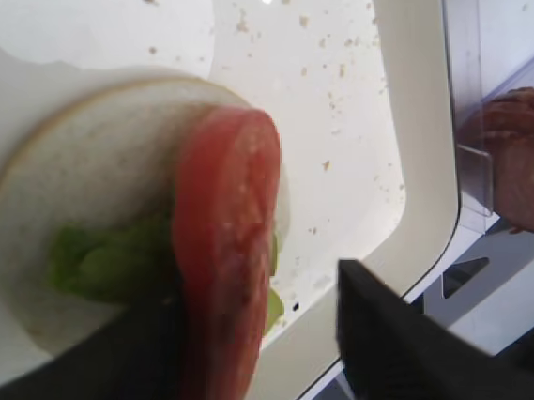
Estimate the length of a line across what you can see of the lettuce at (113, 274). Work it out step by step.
Actual size ~ 2.1 cm
Endpoints: (105, 228), (119, 304)
Apparent size = sqrt((119 - 105)**2 + (304 - 228)**2) = 77 px
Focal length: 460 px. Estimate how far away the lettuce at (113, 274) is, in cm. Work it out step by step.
Distance = focal length * actual size / apparent size = 460 * 2.1 / 77 = 12.5 cm
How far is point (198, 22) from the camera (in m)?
0.136
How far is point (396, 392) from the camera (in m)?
0.075
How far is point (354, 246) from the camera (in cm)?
22.4
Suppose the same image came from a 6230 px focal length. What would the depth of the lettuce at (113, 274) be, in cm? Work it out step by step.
Distance = focal length * actual size / apparent size = 6230 * 2.1 / 77 = 169.9 cm
